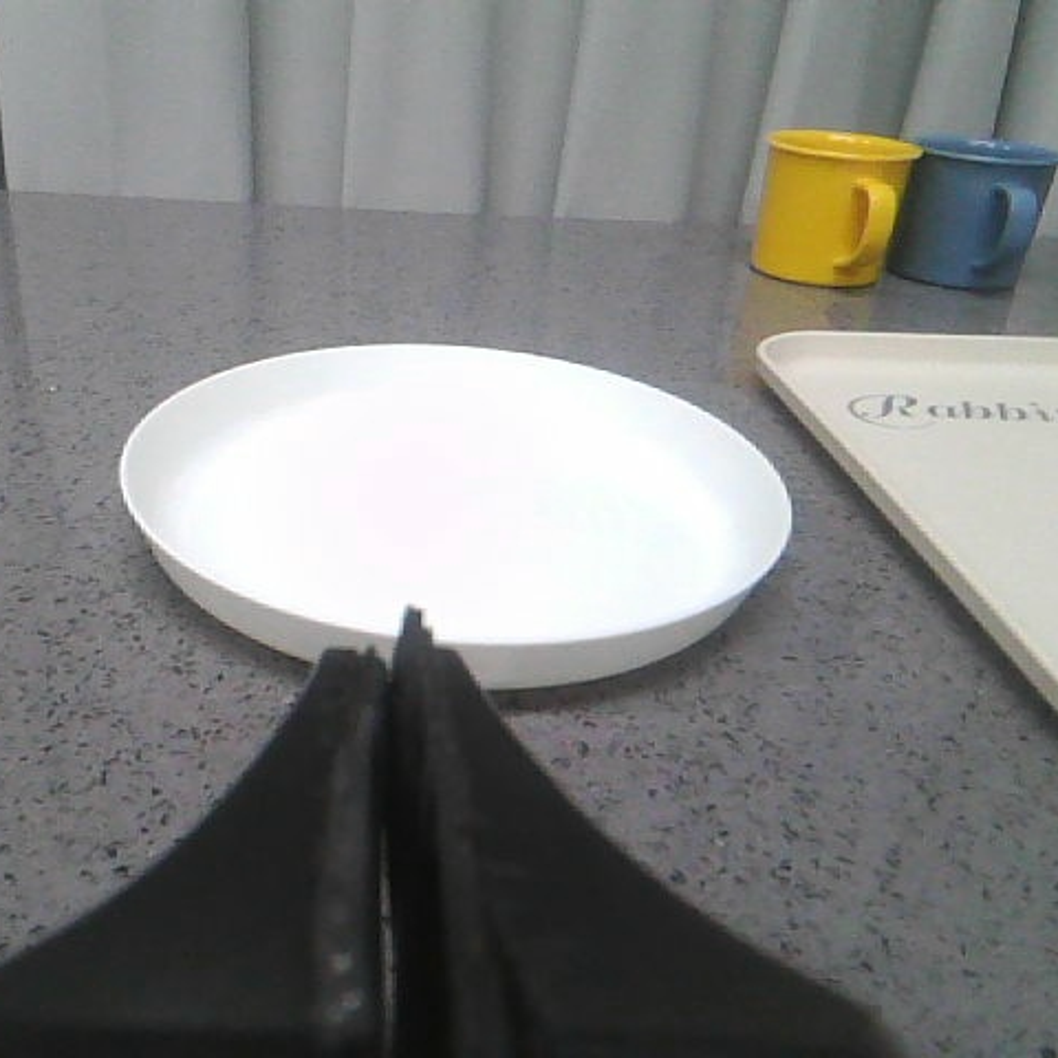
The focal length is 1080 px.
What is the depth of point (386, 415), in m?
0.38
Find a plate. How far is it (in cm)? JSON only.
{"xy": [457, 492], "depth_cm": 32.9}
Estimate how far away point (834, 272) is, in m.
0.57
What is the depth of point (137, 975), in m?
0.06
